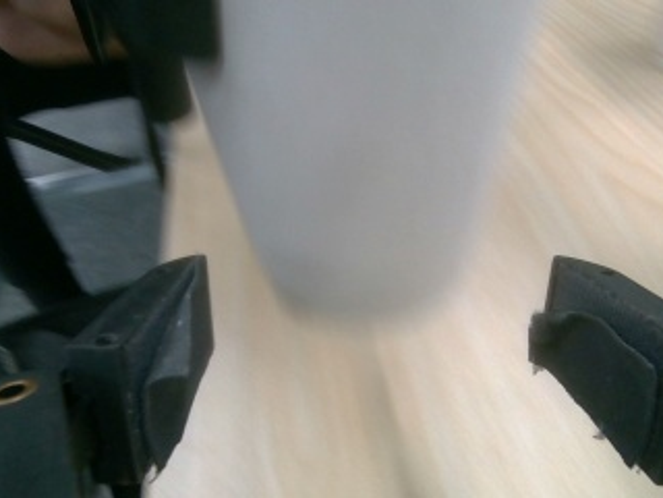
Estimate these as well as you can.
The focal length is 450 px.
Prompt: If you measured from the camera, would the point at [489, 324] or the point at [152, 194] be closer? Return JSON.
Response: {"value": "point at [489, 324]"}

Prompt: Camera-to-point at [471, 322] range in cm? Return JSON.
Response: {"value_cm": 19.7}

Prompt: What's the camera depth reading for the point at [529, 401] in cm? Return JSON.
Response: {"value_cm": 17.4}

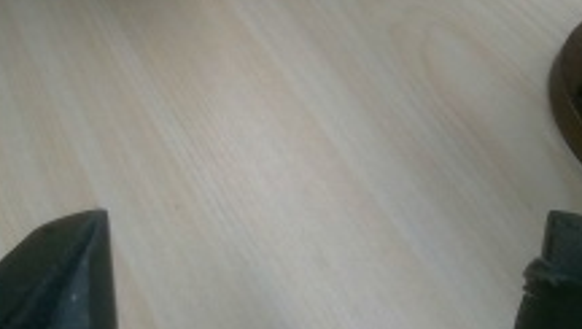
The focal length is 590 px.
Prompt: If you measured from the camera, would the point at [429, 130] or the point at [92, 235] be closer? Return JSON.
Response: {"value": "point at [92, 235]"}

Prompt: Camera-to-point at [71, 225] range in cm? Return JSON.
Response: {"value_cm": 8.8}

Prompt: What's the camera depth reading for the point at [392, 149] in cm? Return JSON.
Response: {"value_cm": 20.8}

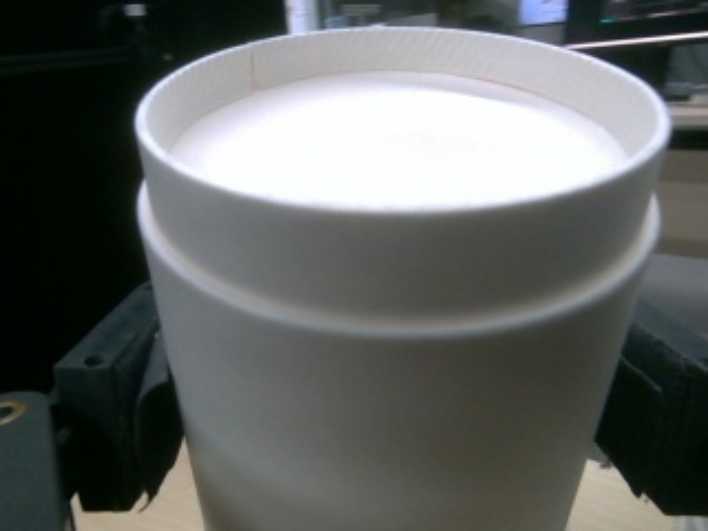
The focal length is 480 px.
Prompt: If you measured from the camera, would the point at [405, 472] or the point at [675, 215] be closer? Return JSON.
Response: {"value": "point at [405, 472]"}

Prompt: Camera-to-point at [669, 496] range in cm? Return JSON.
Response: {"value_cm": 7.4}

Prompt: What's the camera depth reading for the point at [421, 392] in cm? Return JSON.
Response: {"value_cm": 4.9}

